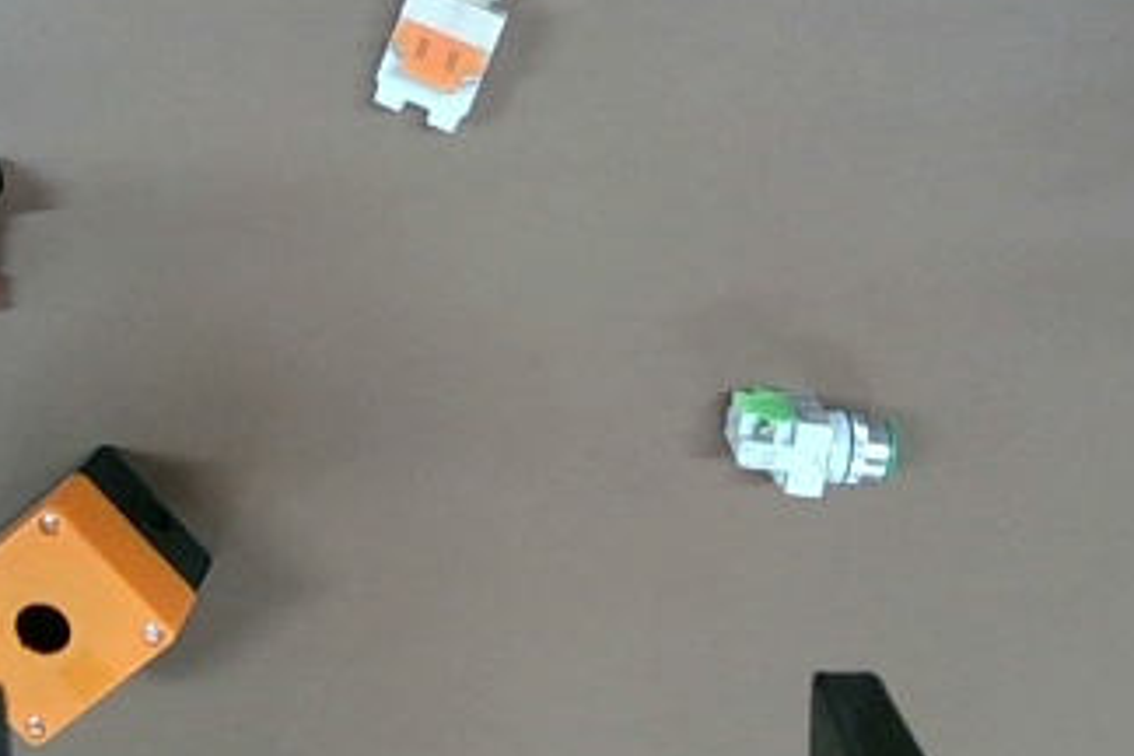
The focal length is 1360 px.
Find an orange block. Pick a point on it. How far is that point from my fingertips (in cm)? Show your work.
Where the fingertips would meet: pixel (419, 710), depth ≈ 16.4 cm
Orange block: pixel (78, 593), depth ≈ 50.8 cm
Ahead = object depth - fingertip depth = 50.8 - 16.4 = 34.4 cm
Right of the fingertips ≈ -15.0 cm
Down from the fingertips ≈ 8.6 cm
Straight-line distance = sqrt(ahead^2 + right^2 + down^2) = sqrt(34.4^2 + (-15.0)^2 + 8.6^2) = 38.5 cm
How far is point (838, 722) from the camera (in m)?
0.137
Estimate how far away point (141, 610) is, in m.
0.509
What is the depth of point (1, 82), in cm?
53.1
